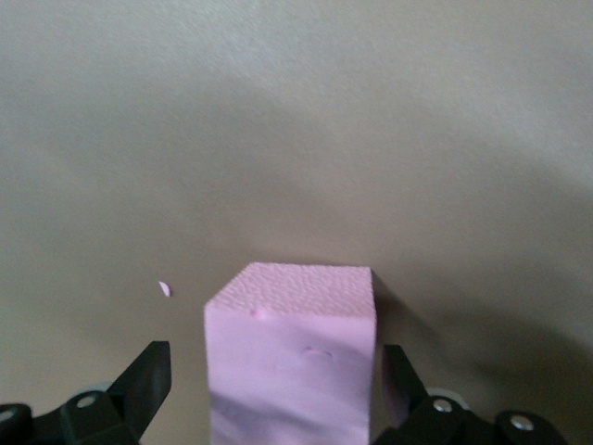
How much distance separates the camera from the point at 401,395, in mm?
~120 millimetres.

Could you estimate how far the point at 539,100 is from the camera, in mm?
~146 millimetres.

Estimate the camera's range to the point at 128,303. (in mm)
~197 millimetres.

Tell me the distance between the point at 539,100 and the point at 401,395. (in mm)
~129 millimetres.

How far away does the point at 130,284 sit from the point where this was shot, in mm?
~194 millimetres.

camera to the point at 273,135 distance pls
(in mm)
~166 millimetres.

